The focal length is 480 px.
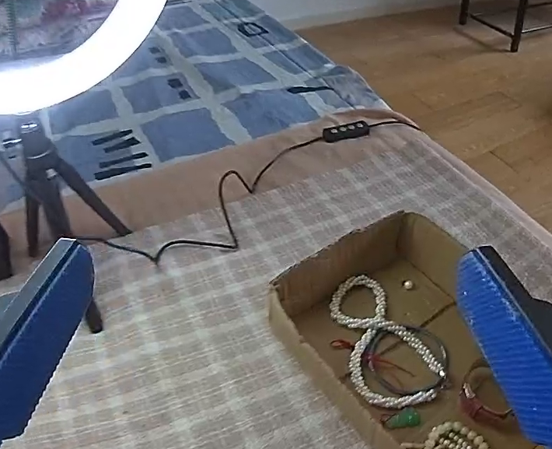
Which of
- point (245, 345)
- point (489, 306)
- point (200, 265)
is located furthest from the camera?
point (200, 265)

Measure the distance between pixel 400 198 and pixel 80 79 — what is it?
39.0cm

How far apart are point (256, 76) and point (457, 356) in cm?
62.3

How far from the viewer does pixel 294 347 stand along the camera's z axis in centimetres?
39.4

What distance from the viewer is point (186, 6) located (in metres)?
1.17

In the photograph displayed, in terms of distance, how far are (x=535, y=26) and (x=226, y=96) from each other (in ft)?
5.83

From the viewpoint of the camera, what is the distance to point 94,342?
0.42 m

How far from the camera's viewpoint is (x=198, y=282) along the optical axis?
48.3 centimetres

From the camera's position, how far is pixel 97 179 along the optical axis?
24.66 inches

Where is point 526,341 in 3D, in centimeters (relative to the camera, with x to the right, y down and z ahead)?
(4.7, 2.5, 8.1)

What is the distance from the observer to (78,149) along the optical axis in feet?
2.22

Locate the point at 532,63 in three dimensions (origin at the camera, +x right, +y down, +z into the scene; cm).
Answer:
(99.5, -56.9, 158.0)

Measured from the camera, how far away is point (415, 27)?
1834 millimetres

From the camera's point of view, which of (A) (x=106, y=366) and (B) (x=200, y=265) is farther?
(B) (x=200, y=265)

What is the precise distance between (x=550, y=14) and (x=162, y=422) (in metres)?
2.47

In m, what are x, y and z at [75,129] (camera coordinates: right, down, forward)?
(-0.326, -0.143, 0.722)

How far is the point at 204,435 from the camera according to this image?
0.36 meters

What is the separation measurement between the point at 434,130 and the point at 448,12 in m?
1.05

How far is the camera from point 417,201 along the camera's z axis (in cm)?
56.3

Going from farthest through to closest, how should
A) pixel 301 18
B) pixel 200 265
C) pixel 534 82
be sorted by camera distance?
pixel 301 18
pixel 534 82
pixel 200 265

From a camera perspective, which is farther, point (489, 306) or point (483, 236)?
point (483, 236)

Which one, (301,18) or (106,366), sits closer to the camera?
(106,366)

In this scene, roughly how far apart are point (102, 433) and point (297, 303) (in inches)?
8.28
